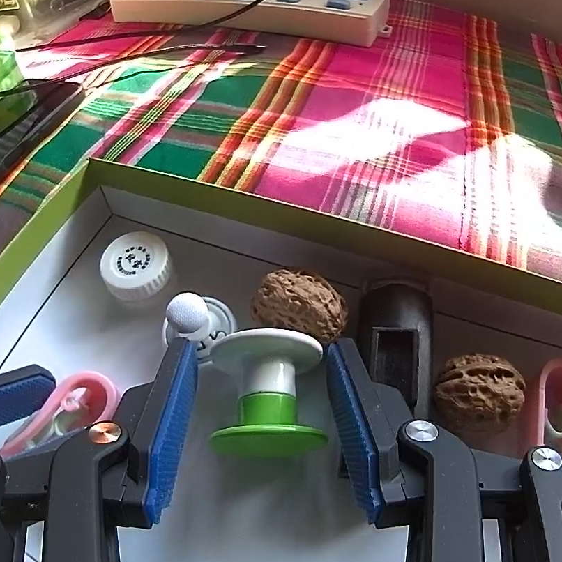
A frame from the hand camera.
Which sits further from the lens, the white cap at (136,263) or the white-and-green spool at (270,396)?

The white cap

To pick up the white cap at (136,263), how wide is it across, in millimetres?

28 mm

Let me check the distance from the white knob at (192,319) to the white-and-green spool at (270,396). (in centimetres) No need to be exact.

3 cm

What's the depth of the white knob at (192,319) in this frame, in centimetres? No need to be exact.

12 cm

